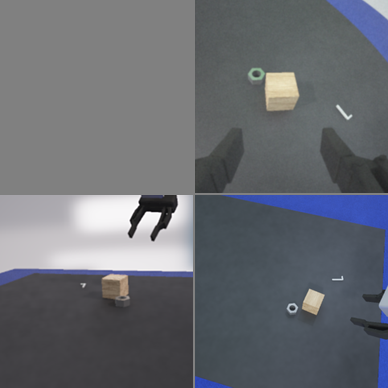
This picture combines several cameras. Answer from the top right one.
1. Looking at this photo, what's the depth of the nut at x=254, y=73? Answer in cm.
I'd say 31.2 centimetres.
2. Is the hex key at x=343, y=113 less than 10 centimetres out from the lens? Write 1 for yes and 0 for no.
0
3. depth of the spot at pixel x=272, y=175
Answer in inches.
Roughly 8.7 inches from the viewpoint.
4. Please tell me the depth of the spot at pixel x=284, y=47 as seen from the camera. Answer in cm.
The camera is 38.6 centimetres from the spot at pixel x=284, y=47.
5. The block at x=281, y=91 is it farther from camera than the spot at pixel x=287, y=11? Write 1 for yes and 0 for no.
0
